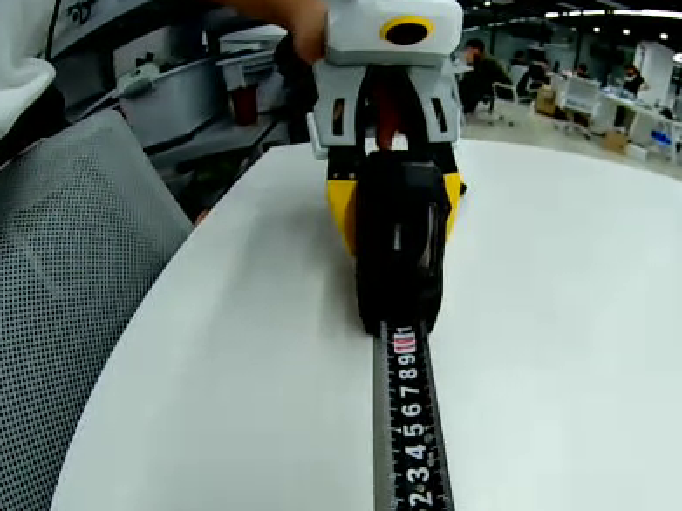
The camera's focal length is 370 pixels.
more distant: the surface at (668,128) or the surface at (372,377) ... surface at (668,128)
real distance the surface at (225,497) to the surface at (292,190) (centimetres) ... 34
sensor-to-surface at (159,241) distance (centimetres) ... 34
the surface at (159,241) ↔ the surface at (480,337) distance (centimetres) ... 30
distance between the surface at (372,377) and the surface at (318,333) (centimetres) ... 5
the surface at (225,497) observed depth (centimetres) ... 12
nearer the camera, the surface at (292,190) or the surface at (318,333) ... surface at (318,333)
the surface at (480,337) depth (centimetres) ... 18
